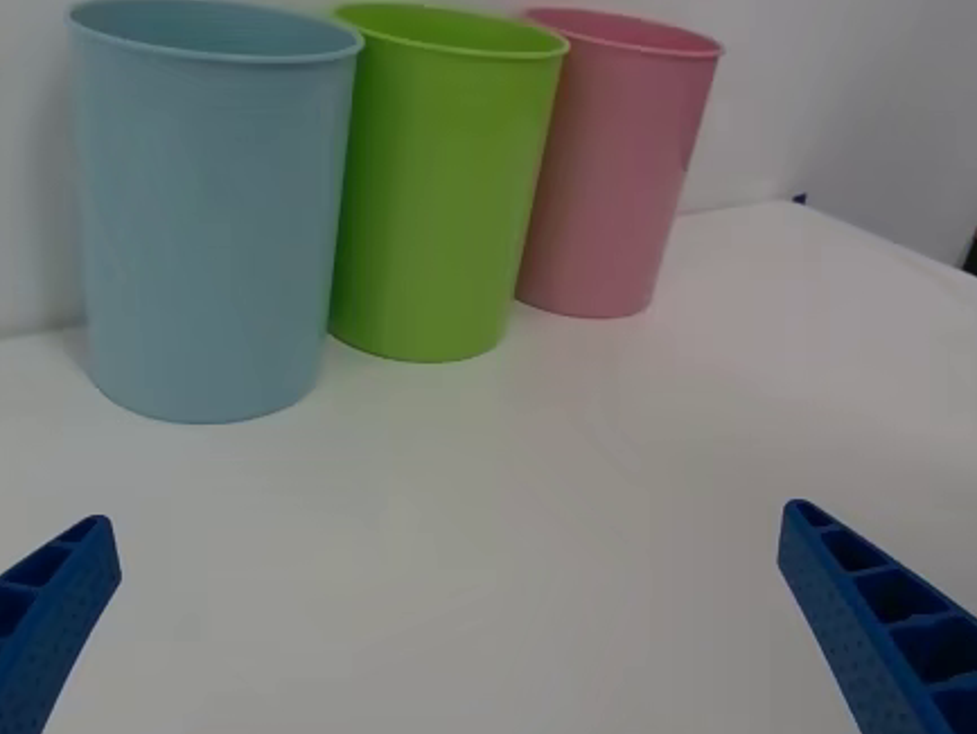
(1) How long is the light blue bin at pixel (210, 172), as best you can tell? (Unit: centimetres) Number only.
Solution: 26.6
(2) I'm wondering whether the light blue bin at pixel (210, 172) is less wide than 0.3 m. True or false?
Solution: true
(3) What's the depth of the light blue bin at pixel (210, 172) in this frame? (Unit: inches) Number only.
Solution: 18.4
